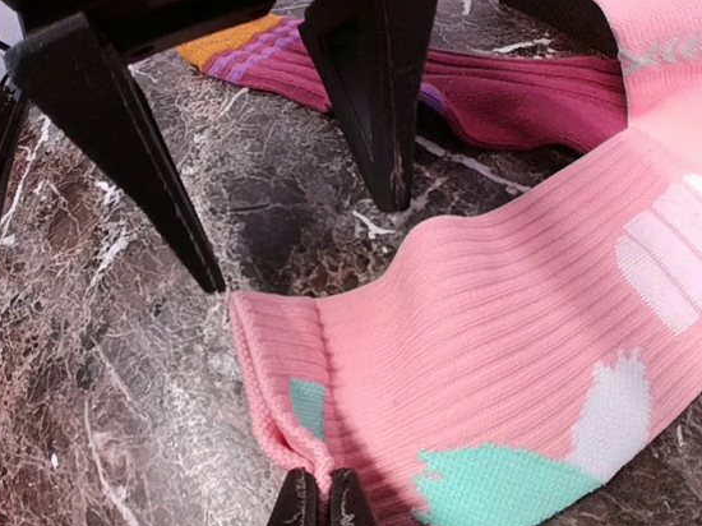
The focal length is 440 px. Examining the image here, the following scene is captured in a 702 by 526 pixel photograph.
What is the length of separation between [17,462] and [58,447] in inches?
0.89

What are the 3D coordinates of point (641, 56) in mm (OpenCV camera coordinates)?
(110, -77, 127)

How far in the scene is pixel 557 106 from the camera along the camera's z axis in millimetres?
161

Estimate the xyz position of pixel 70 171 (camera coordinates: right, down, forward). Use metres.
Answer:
(-0.165, -0.055, 0.219)

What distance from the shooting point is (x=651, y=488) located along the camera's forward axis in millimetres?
85

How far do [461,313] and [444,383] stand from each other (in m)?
0.018

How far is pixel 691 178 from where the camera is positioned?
121 mm

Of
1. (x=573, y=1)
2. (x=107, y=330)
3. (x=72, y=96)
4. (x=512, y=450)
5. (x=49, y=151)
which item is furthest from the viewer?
(x=49, y=151)

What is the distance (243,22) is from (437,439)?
133mm

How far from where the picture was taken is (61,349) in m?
0.143

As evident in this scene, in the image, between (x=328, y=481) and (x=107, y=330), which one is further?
(x=107, y=330)

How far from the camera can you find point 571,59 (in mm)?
178

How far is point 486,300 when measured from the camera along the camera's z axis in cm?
11.0

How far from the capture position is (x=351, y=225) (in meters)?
0.154

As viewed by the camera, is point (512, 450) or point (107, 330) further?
point (107, 330)

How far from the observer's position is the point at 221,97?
0.748ft

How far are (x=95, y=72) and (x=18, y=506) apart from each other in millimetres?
144

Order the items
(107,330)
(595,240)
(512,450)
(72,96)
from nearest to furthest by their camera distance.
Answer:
(72,96)
(512,450)
(595,240)
(107,330)

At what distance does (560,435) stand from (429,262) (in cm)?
5.6

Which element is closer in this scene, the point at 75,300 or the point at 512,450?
the point at 512,450

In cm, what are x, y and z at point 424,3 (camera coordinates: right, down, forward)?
(1.8, -6.1, 8.9)

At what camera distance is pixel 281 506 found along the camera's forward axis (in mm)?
74

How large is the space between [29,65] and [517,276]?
0.417ft
